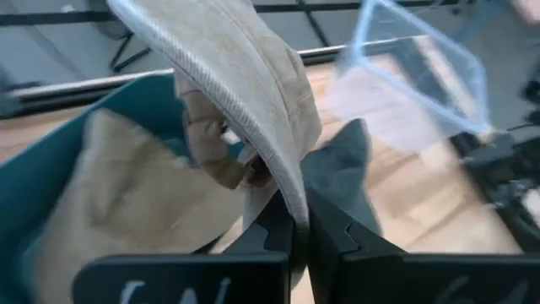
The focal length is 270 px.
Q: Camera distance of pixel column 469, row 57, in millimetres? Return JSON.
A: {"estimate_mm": 509}
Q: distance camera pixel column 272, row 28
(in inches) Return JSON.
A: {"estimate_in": 74.0}
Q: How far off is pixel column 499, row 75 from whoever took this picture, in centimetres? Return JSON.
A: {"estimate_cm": 254.6}
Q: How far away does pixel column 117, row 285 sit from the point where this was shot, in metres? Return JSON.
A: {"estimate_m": 0.036}
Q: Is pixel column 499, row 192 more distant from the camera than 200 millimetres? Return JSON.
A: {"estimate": true}
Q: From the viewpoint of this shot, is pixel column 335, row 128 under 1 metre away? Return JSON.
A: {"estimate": true}
